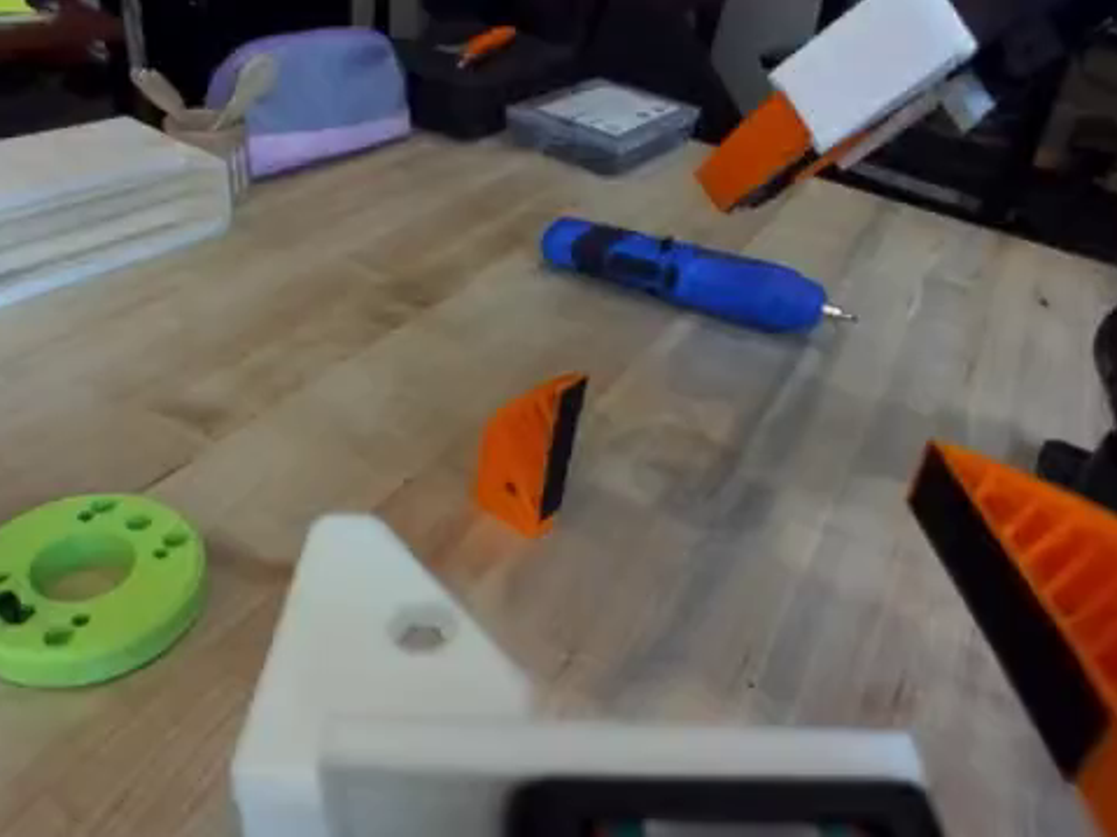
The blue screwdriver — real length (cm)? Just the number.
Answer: 23.9
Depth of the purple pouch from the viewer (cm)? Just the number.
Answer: 74.5
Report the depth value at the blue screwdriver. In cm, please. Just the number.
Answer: 58.7
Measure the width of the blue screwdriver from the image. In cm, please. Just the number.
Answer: 4.3
